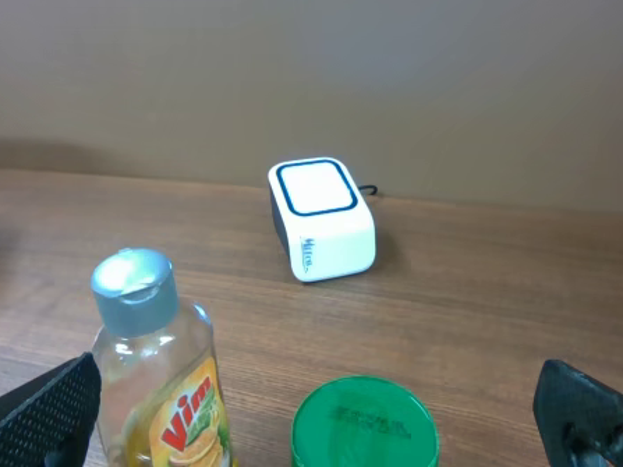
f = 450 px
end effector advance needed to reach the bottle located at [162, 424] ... 6.6 cm
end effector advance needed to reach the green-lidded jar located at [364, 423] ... 7.5 cm
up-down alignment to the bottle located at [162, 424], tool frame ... 9.0 cm down
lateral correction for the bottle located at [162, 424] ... Left
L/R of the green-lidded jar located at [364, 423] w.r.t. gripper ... Right
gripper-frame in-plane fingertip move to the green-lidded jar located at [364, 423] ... 2.1 cm right, 10.0 cm down
